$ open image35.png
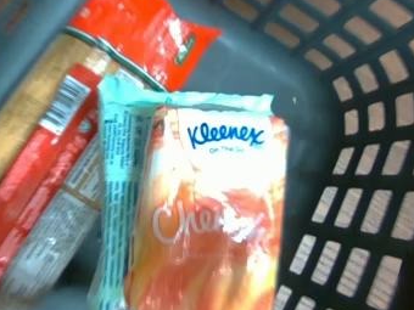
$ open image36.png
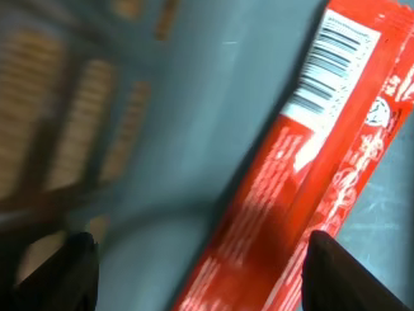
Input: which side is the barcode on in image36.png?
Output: right
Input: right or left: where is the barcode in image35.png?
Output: left
